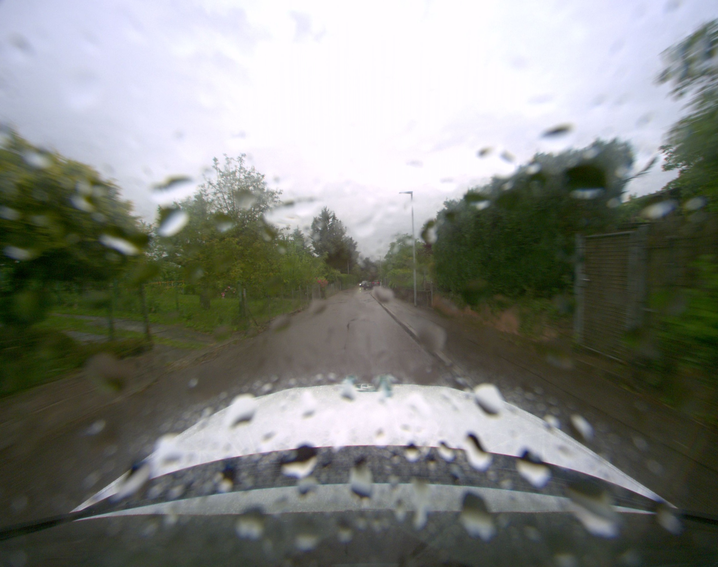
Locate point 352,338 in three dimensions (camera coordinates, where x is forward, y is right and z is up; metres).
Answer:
(7.31, -0.31, -1.51)

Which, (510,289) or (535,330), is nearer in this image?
(535,330)

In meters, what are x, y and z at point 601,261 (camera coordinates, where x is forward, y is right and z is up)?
(3.79, 3.35, 0.29)

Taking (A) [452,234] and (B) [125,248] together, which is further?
(A) [452,234]

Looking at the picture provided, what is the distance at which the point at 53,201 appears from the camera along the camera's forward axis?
2673mm

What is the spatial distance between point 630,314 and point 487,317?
3.44 meters

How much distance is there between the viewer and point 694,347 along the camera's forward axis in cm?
260

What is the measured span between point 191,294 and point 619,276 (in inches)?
926

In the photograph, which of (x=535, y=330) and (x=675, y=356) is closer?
(x=675, y=356)

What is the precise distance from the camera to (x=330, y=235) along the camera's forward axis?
2393 inches

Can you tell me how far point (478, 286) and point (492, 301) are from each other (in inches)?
24.8

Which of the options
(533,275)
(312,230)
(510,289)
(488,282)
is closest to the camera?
(533,275)

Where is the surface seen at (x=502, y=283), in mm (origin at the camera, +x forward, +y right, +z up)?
(5833, 3012, -44)

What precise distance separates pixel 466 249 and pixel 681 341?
15.0ft

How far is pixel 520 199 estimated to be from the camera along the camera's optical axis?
476cm

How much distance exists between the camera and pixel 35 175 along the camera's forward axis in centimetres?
251

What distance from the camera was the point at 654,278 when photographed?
3.13 m

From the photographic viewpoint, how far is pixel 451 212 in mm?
7469

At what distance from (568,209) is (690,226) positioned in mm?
1534

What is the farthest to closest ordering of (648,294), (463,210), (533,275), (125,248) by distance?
(463,210) > (533,275) > (125,248) > (648,294)

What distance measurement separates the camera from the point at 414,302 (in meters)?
14.7

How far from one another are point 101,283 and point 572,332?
7171 millimetres

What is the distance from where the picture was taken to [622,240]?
3.51 m
